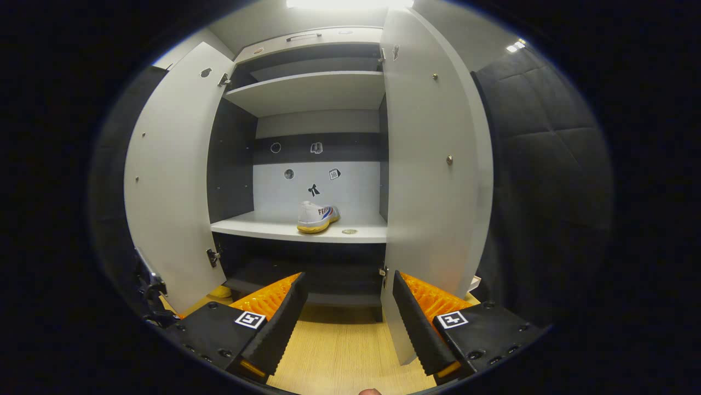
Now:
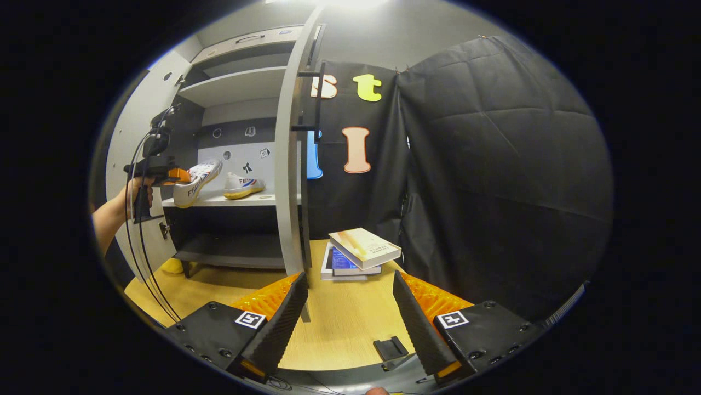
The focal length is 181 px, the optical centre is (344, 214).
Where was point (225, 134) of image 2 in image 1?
[286, 150]
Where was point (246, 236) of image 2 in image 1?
[312, 267]
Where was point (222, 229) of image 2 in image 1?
[281, 255]
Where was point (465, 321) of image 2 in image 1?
on the gripper
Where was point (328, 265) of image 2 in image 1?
hidden
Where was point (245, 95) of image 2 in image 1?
[306, 105]
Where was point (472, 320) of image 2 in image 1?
on the gripper
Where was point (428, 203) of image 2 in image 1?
[498, 228]
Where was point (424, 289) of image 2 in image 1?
on the gripper
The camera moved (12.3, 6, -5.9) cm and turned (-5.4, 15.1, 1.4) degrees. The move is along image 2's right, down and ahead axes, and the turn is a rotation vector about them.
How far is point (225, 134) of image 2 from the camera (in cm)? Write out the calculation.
Same point in image 1: (286, 150)
Lens distortion: too large to triangulate
Estimated depth ≈ 53.9 cm
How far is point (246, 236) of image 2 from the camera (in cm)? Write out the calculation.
Same point in image 1: (312, 267)
Lens distortion: too large to triangulate
Estimated depth ≈ 62.1 cm
